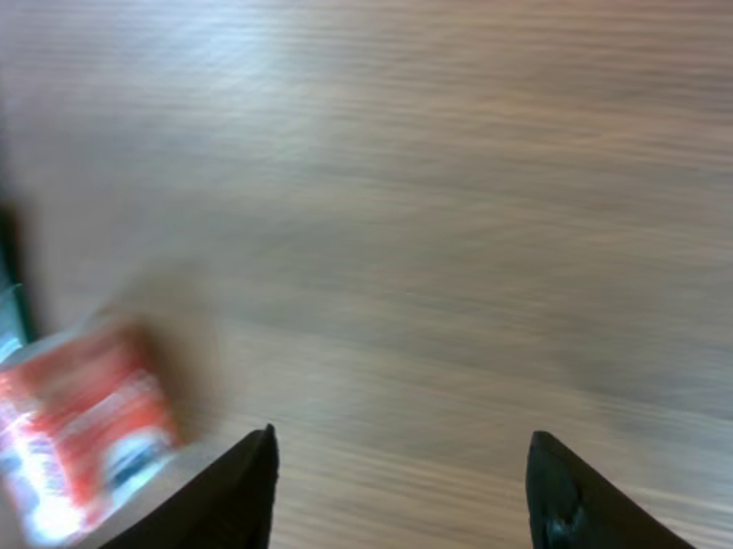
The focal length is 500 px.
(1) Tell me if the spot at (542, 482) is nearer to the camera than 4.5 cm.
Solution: No
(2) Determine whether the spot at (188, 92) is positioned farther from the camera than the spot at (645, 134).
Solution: Yes
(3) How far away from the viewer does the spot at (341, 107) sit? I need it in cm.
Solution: About 16.6 cm
